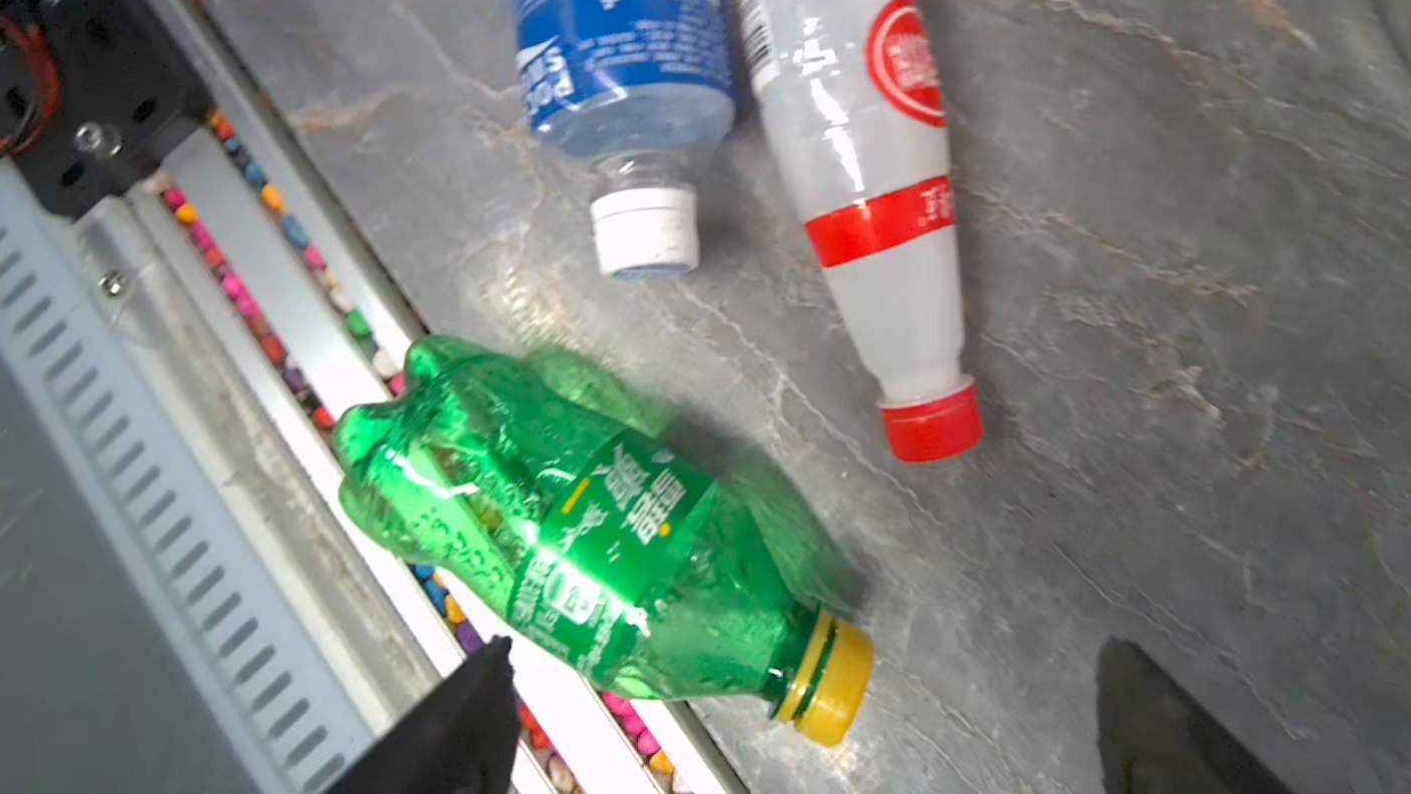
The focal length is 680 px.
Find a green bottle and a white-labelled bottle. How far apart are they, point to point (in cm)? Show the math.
Green bottle: pixel (617, 555), depth ≈ 17.4 cm
White-labelled bottle: pixel (843, 75), depth ≈ 18.8 cm
Gap across the image ≈ 13.4 cm
Depth gap = 18.8 - 17.4 = 1.4 cm
Distance = sqrt(gap across the image^2 + depth gap^2) = sqrt(13.4^2 + 1.4^2) = 13.5 cm
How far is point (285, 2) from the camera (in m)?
0.26
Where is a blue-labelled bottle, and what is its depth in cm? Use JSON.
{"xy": [624, 62], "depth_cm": 18.5}
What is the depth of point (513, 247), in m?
0.25
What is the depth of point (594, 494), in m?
0.18
